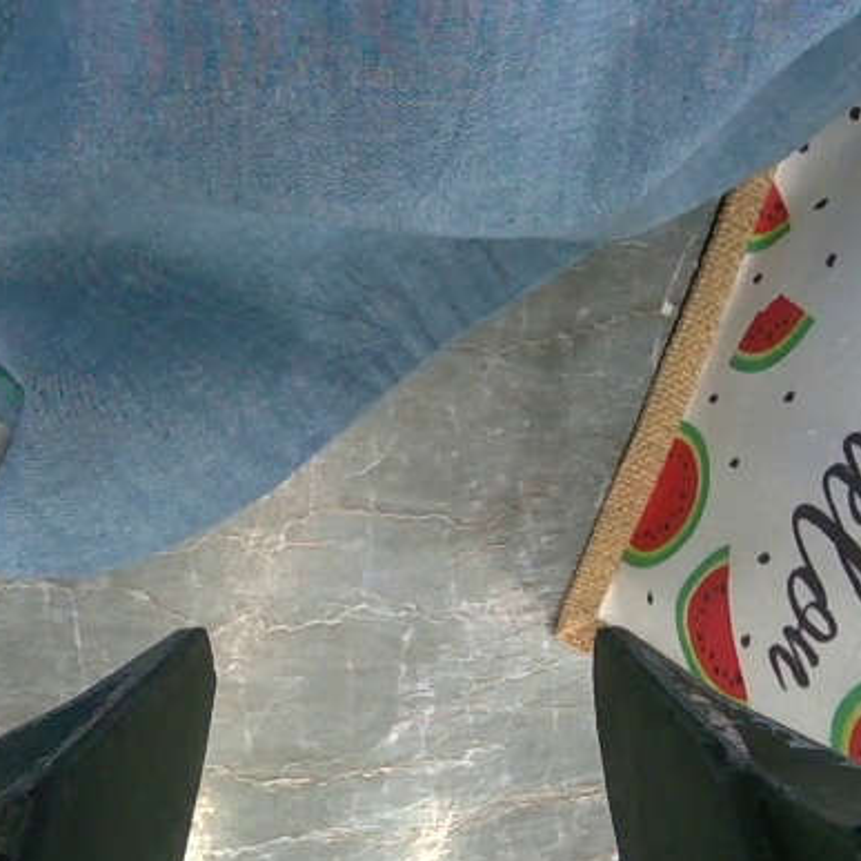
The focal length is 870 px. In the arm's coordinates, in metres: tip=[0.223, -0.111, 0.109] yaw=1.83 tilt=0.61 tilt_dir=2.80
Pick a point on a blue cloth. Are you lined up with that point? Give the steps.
Blue cloth: pixel (172, 228)
Going straight down, the gripper lands at: (266, 475)
Error right in the image: about -0.020 m
Error up in the image: about 0.065 m
Image right, in the arm's axes = (cos(yaw), sin(yaw)) = (cos(1.83), sin(1.83)) = (-0.256, 0.967)
Image up, in the arm's axes = (-sin(yaw), cos(yaw)) = (-0.967, -0.256)
Move = error right * image right + error up * image up = -0.020 * (-0.256, 0.967) + 0.065 * (-0.967, -0.256) = (-0.058, -0.036) m
Target = tip + move = (0.223, -0.111) + (-0.058, -0.036) = (0.165, -0.147) m
Distance to move = sqrt((-0.058)^2 + (-0.036)^2) = 0.068 m
Lined up (within 0.02 m)? 0.068 >= 0.02, so no
